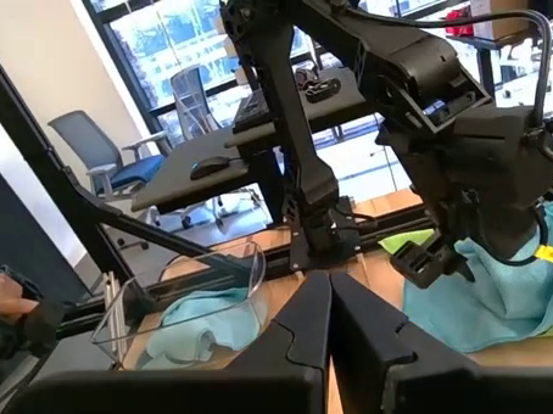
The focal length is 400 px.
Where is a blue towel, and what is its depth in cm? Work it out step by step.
Location: (212, 318)
Endpoints: (148, 343), (255, 309)
Size in pixels = sqrt((255 - 148)**2 + (343 - 309)**2) = 112 px
Actual size ~ 15.8 cm
Distance = focal length * actual size / size in pixels = 400 * 15.8 / 112 = 56.4 cm
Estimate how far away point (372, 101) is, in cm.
35.8
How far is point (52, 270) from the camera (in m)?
2.631
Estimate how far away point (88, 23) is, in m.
3.208
